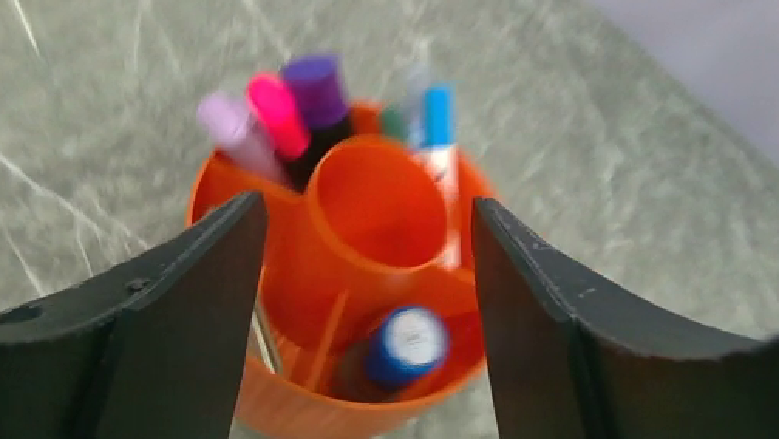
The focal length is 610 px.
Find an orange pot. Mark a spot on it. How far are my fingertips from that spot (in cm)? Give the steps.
Where the fingertips would meet: at (368, 208), depth ≈ 14.9 cm
Orange pot: at (371, 271), depth ≈ 22.4 cm
Ahead = object depth - fingertip depth = 22.4 - 14.9 = 7.5 cm
Right of the fingertips ≈ -0.2 cm
Down from the fingertips ≈ 3.2 cm
Straight-line distance = √(ahead² + right² + down²) = √(7.5² + (-0.2)² + 3.2²) = 8.2 cm
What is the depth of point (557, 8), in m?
0.631
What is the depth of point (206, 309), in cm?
10.3
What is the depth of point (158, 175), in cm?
34.0
